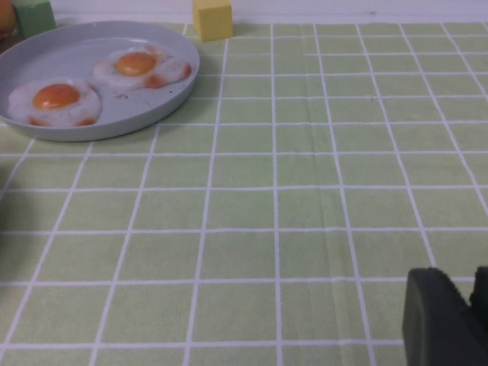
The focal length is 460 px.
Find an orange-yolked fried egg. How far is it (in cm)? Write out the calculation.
Pixel: (56, 102)
Edge pixels: (9, 102), (101, 102)
Size in pixels = 101 − 9 = 92 px
Physical size ≈ 7.7 cm
Distance from the camera = focal length × physical size / size in pixels = 460 × 7.7 / 92 = 38.5 cm
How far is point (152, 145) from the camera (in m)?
0.36
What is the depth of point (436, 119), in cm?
39.1
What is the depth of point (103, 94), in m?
0.41
